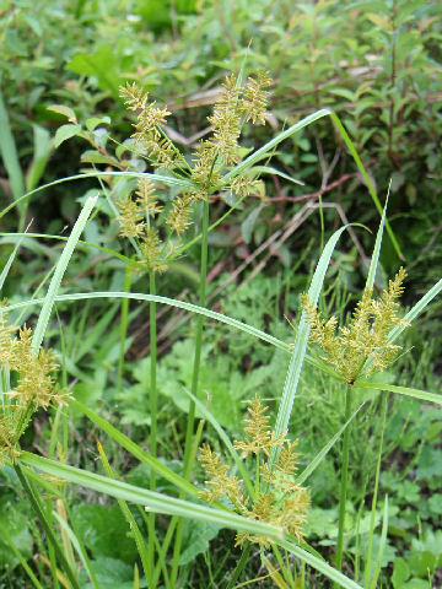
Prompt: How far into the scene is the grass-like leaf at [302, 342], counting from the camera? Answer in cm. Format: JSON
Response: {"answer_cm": 63.0}

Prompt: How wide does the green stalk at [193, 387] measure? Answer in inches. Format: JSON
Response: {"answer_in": 0.1}

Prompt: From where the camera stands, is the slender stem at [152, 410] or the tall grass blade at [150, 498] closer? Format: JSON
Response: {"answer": "tall grass blade"}

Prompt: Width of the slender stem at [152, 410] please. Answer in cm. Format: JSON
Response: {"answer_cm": 0.3}

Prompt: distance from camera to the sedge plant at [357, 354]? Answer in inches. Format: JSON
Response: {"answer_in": 24.4}

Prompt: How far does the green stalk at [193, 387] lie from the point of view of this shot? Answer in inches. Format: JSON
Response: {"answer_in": 27.1}

